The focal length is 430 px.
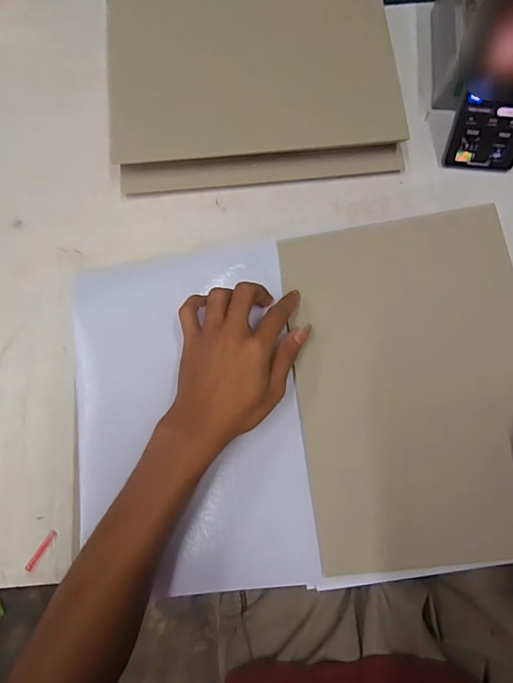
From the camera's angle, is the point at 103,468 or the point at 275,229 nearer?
the point at 103,468

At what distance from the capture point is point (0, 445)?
16.45 inches

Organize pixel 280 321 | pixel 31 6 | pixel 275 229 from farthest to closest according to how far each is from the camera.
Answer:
pixel 31 6, pixel 275 229, pixel 280 321

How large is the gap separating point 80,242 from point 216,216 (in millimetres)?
147

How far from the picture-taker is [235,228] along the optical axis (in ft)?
1.53

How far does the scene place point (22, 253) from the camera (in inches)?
17.76

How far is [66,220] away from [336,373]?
0.33 meters

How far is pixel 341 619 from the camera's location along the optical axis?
471 mm

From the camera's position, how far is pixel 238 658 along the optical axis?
471 mm

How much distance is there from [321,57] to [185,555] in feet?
1.73

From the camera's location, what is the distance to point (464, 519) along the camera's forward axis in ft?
1.21

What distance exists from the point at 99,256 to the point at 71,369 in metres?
0.12

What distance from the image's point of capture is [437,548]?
367 mm

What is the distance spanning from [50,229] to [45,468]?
0.806ft

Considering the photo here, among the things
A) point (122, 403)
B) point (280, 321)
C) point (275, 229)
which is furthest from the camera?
point (275, 229)

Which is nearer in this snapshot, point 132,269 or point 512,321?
point 512,321

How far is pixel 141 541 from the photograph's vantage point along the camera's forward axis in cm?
31.7

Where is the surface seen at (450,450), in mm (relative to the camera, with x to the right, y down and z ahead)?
(168, 94, 379)

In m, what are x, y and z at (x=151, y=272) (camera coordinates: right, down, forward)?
(-0.109, -0.072, 0.450)

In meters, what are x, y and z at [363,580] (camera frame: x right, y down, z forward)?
(0.089, 0.199, 0.366)

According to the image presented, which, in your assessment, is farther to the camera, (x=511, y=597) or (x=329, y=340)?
(x=511, y=597)

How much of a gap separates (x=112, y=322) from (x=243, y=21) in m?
0.36

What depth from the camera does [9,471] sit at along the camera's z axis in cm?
41.2
